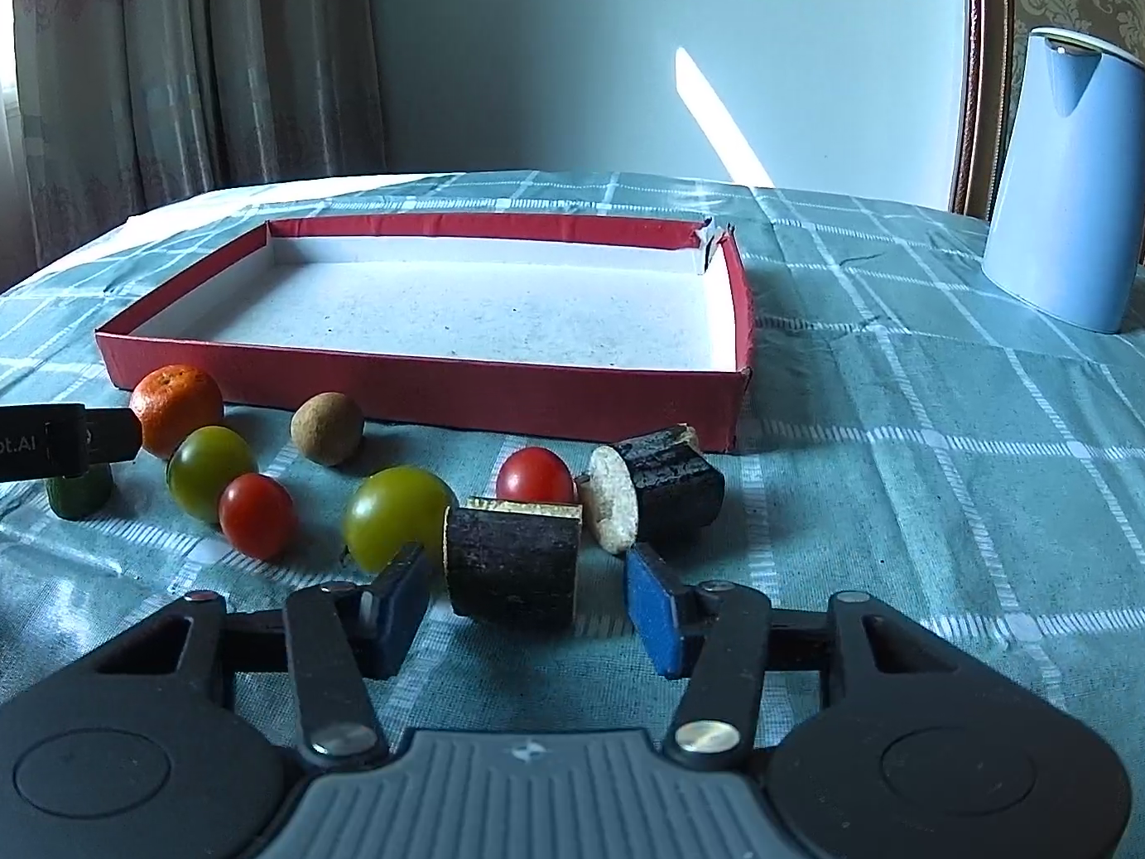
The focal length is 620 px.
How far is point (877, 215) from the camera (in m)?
0.53
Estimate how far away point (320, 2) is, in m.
1.04
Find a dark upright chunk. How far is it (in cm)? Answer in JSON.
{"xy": [513, 566], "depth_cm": 14.8}
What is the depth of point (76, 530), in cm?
18.9
